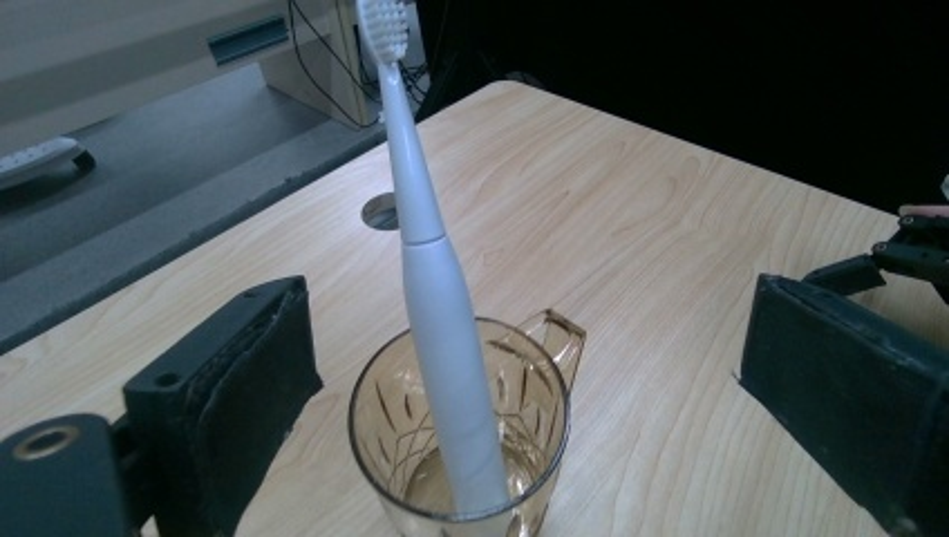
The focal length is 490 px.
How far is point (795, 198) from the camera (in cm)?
39.6
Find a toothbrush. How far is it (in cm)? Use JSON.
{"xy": [439, 307], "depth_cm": 16.5}
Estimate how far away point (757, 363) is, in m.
0.091
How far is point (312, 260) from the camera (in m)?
0.362
